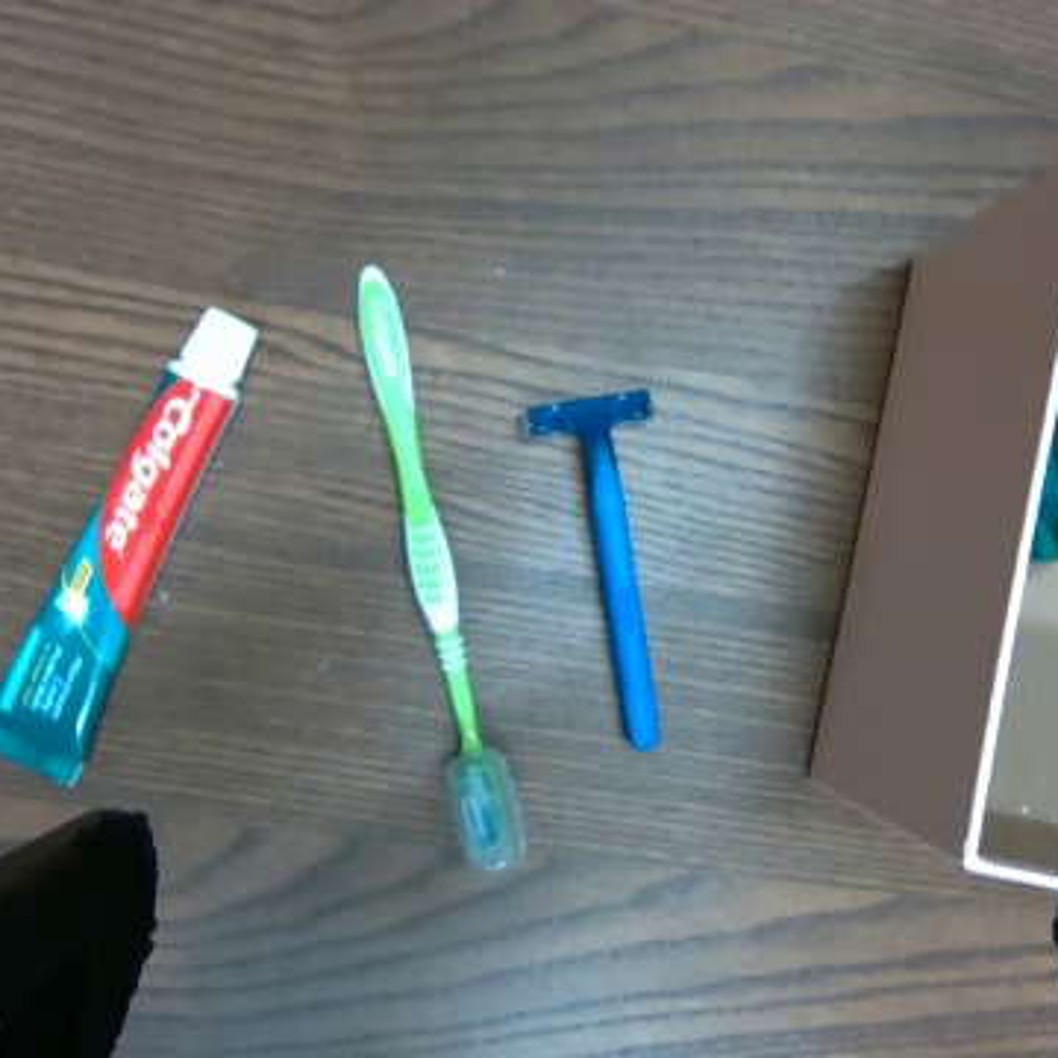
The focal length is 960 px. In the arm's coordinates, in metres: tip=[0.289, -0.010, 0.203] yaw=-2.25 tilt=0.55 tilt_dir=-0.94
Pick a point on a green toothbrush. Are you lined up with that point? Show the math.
Green toothbrush: at (477, 774)
Spot straight below the gripper: (490, 684)
Offset right in the picture ≈ -0.005 m
Offset up in the picture ≈ -0.024 m
Picture right, in the arm's axes = (cos(yaw), sin(yaw)) = (cos(-2.25), sin(-2.25)) = (-0.628, -0.778)
Picture up, in the arm's axes = (-sin(yaw), cos(yaw)) = (0.778, -0.628)
Move = offset right · picture right + offset up · picture up = -0.005 · (-0.628, -0.778) + (-0.024) · (0.778, -0.628) = (-0.016, 0.019) m
New position = tip + move = (0.289, -0.010) + (-0.016, 0.019) = (0.273, 0.009) m
Length of the move = √((-0.016)² + 0.019²) = 0.025 m
Lined up (within 0.02 m)? 0.025 ≥ 0.02, so no
